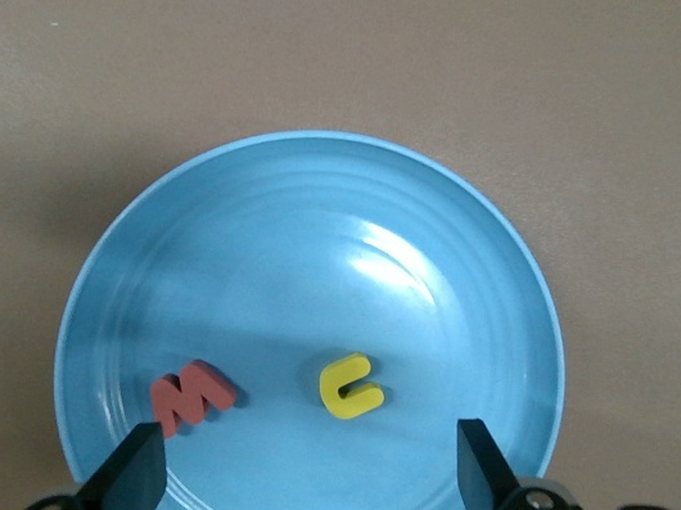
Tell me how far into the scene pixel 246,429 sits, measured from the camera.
21.3 centimetres
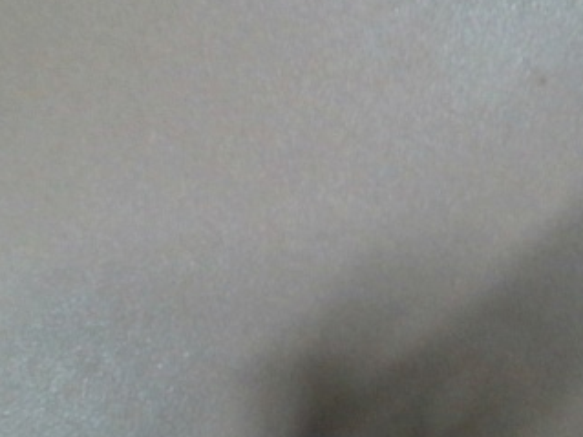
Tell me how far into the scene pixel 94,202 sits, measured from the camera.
15.8 centimetres
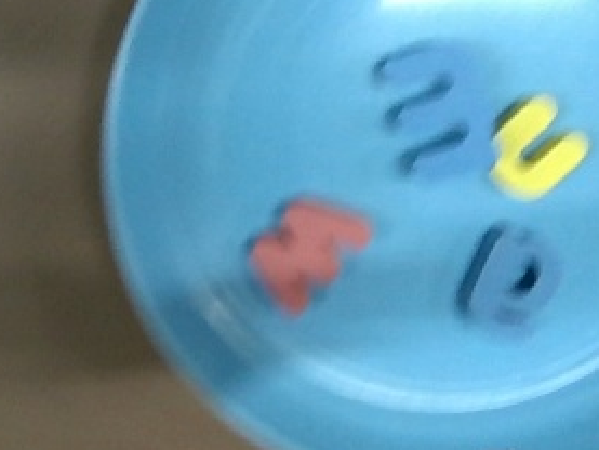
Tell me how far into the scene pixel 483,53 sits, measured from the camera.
23.0 centimetres
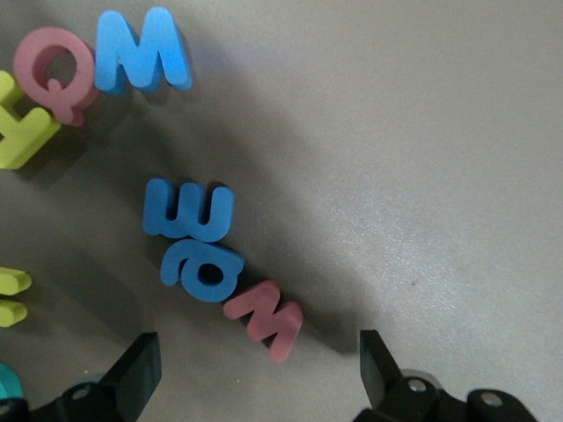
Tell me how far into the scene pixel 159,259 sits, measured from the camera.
15.2 centimetres
